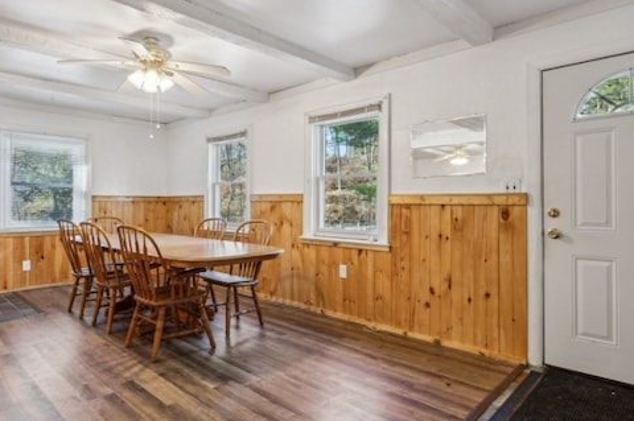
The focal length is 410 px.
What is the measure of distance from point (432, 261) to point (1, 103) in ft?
15.8

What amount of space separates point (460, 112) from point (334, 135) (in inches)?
50.5

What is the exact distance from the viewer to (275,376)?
2495 millimetres

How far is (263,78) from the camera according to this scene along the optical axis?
12.9ft

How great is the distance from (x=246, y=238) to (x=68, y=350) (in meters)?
1.80

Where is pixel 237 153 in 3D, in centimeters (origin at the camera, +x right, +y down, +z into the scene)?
(-101, -71, 504)

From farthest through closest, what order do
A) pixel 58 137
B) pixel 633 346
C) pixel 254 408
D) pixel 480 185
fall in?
pixel 58 137, pixel 480 185, pixel 633 346, pixel 254 408

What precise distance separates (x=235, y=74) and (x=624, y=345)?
3.49m

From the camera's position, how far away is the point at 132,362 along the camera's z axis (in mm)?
2598

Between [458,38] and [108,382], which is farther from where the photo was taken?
[458,38]

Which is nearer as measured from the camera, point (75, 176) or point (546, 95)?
point (546, 95)

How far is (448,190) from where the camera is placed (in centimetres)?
315

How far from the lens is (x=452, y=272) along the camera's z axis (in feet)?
10.2

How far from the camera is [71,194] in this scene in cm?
503

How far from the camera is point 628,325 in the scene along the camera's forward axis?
2.54m

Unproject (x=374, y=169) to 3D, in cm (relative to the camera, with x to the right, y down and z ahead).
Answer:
(50, -37, 369)

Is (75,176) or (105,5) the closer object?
(105,5)

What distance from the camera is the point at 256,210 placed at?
4.59m

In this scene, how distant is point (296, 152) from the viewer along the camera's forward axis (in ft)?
13.7

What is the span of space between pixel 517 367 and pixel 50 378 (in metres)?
2.85

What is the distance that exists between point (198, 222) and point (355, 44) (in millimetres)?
3294

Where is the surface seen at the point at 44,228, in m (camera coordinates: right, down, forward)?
(-3.29, 0.22, 4.71)

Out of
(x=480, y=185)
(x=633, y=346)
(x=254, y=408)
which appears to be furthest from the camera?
(x=480, y=185)
